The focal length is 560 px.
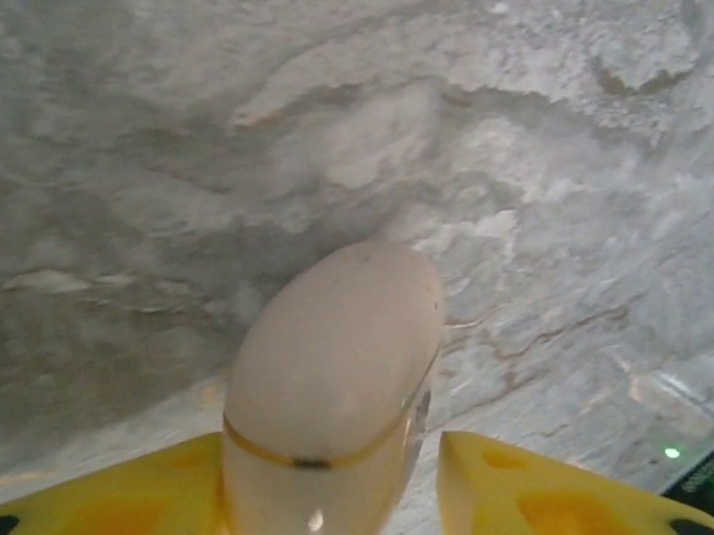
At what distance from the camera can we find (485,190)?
0.13m

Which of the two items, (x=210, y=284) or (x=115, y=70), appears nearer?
(x=115, y=70)

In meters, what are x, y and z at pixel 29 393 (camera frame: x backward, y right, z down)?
(-0.088, -0.053, 0.020)

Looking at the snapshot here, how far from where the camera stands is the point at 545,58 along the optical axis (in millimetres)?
118

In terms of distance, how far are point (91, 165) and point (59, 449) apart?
0.05 meters

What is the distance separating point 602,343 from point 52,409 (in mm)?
182

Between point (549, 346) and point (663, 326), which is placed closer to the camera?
point (549, 346)

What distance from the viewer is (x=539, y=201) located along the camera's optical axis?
14.3 cm

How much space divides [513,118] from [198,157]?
0.07 metres

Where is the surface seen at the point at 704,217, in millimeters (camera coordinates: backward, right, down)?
(-204, 123, -18)

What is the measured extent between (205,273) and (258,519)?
43 millimetres

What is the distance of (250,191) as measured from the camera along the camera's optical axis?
9.3 cm

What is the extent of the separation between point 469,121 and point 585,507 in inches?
2.93

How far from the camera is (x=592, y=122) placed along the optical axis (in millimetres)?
139

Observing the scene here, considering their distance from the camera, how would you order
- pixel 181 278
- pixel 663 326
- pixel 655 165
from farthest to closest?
pixel 663 326, pixel 655 165, pixel 181 278

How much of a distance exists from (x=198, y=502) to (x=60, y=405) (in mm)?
41

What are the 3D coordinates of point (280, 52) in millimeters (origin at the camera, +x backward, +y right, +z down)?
(-84, -12, -33)

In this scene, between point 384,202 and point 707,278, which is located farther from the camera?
point 707,278

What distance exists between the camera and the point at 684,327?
25.0cm

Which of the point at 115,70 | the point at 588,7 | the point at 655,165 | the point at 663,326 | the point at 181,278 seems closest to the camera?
the point at 115,70

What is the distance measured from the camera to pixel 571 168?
143mm

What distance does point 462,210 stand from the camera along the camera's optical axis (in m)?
0.13

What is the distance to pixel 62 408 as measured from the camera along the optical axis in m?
0.09
